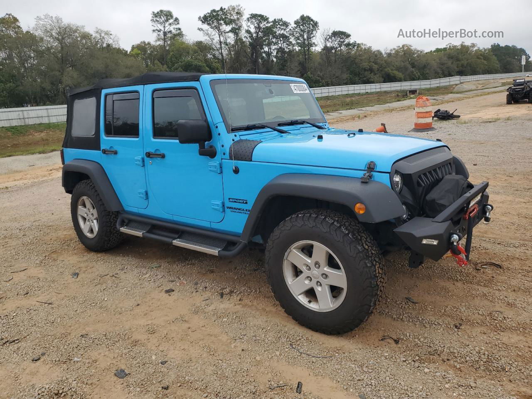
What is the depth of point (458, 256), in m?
2.930
